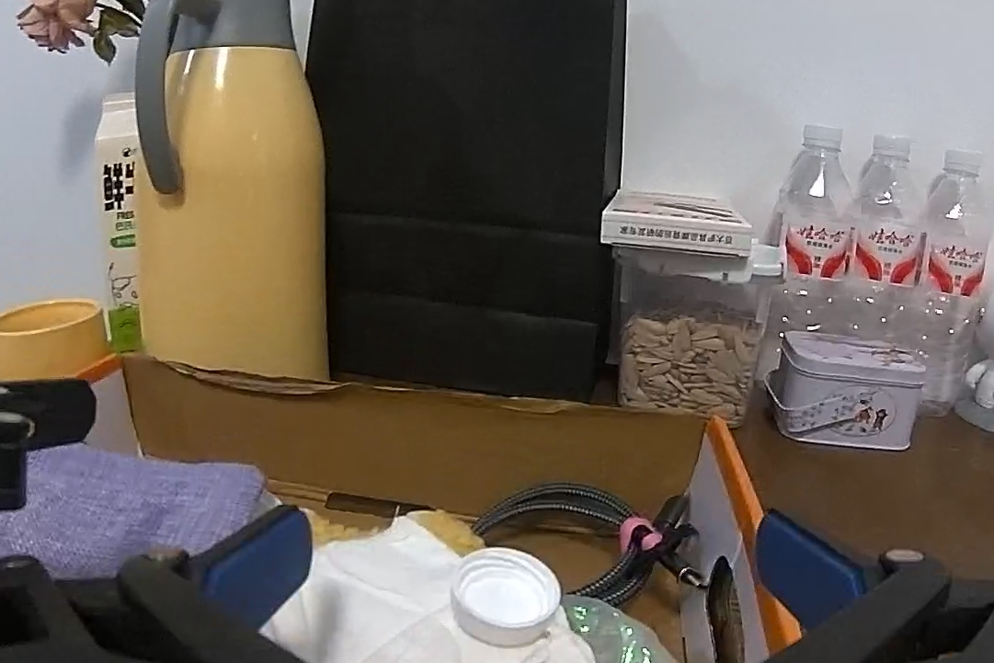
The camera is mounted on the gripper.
What sign is the seed jar's horizontal offset from centre if rightward counts as positive, negative or positive?
Answer: positive
Would sliding the pouch leftward in the image start closing the horizontal gap to the seed jar?
Answer: no
For the pouch to be deleted by the crop, which half of the frame should be trimmed off, left or right?
Answer: left
If someone said the white-capped bottle seen at (506, 598) is nearer the camera than the seed jar, would they be wrong or right?
Answer: right
If the two vertical halves of the frame changed places, would the part of the box seen at (729, 451) be found to the left of the centre line?
Answer: yes
If a portrait-mode effect kept the foreground crisp and blurred the background, which of the white-capped bottle seen at (506, 598) or the seed jar would end up blurrier?
Answer: the seed jar
